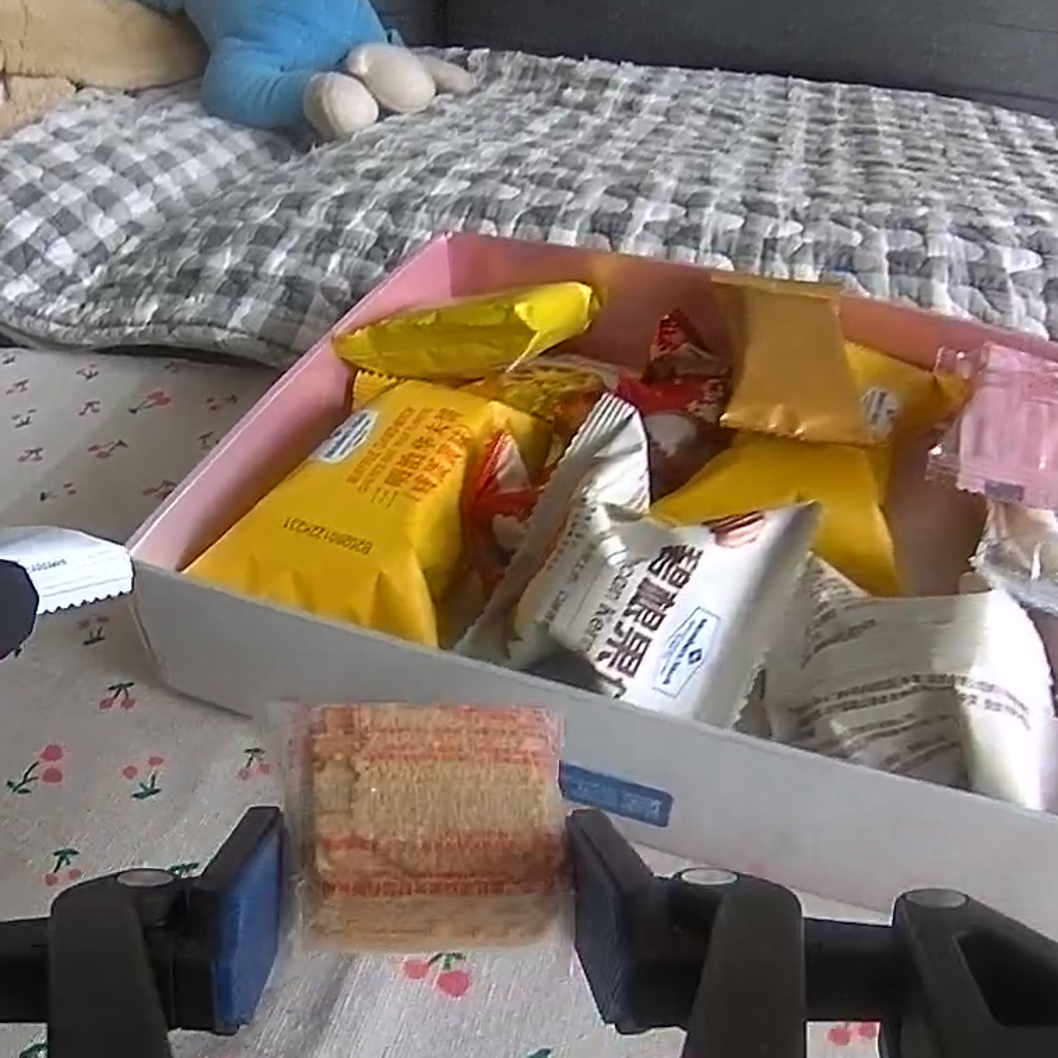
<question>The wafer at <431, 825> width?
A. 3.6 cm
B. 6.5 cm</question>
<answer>A.</answer>
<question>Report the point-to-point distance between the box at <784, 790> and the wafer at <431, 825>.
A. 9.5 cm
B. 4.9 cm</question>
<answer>A.</answer>
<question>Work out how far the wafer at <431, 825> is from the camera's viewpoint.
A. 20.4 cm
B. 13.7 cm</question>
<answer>B.</answer>
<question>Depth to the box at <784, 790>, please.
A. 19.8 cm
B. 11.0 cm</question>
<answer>A.</answer>
